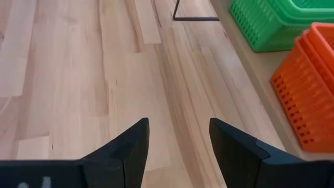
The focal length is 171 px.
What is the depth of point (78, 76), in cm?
32.1
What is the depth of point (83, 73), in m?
0.326
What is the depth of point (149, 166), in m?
0.272
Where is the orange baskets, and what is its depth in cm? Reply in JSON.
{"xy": [306, 99], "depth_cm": 16.0}
